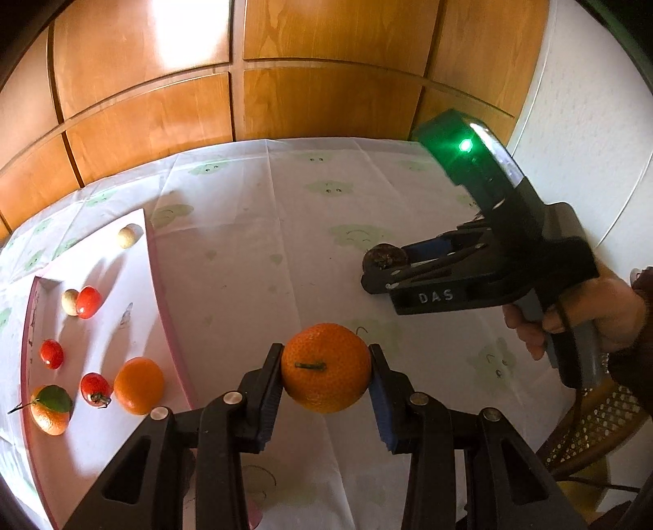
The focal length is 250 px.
Operator: Relative to the pale round fruit near (127, 236), does the orange near (325, 361) belong to the foreground or the background of the shot?
[A] the foreground
[B] the background
Robot: [A]
Operator: Turn the picture a quarter turn clockwise: would the orange near (325, 361) be below or above the pale round fruit near (127, 236)?
[A] below
[B] above
Robot: [A]
Operator: Using the usual image convention with the origin at the top-left corner, which has a greater row index: the pale round fruit near (127, 236) or the orange near (325, 361)?
[A] the orange
[B] the pale round fruit
Robot: [A]
Operator: Were both items moved onto the same ray from the camera without changing their distances, which would be the occluded one, the orange near (325, 361) or the pale round fruit near (127, 236)?
[A] the orange
[B] the pale round fruit
Robot: [B]
Operator: Were the wrist camera rolled upside down about its lens axis, would the pale round fruit near (127, 236) show up to the right or left of the orange near (325, 361)?
[A] right
[B] left
Robot: [A]
